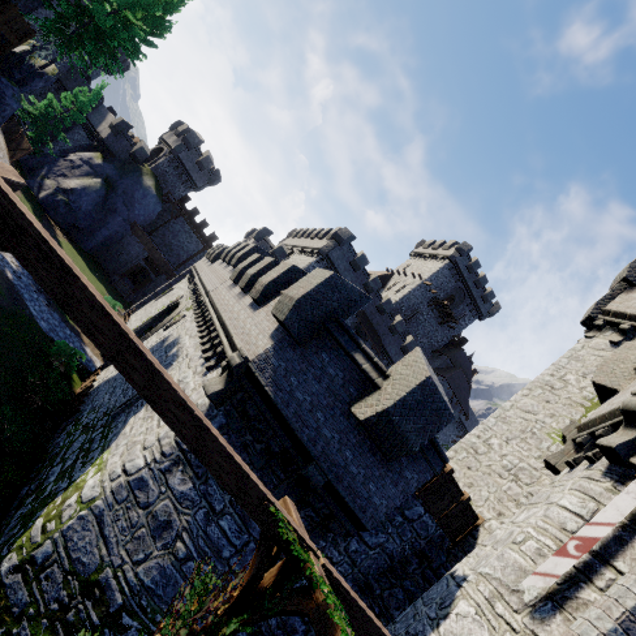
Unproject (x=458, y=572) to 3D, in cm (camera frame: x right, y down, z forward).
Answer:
(309, 566, 936)

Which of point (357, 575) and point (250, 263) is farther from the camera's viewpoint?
point (250, 263)

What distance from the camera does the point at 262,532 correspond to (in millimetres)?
5558

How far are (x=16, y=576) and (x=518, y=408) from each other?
1554 centimetres

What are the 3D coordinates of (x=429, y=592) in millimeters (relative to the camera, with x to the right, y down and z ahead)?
(2549, 6322, 9698)

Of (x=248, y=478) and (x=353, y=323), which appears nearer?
(x=248, y=478)

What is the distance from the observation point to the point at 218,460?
5.11 meters

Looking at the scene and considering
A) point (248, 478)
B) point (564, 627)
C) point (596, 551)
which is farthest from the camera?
point (596, 551)

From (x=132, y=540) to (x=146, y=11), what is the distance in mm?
33532

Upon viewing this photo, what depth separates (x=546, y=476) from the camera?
12.5m

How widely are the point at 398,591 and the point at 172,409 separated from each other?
9802 millimetres

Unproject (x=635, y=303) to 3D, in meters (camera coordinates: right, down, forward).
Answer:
(11.75, -0.55, 15.84)

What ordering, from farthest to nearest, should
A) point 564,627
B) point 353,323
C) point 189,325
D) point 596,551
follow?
point 353,323 > point 189,325 > point 596,551 > point 564,627

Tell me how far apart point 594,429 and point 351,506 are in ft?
19.5

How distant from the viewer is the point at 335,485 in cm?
938

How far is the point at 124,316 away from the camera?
38970mm

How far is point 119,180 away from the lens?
4413 cm

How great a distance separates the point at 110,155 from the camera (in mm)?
45261

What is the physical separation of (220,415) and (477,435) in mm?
9523

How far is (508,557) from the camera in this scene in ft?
26.3

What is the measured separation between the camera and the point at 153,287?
155 ft

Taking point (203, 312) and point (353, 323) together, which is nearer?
point (203, 312)

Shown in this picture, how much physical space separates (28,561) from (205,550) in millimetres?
4363
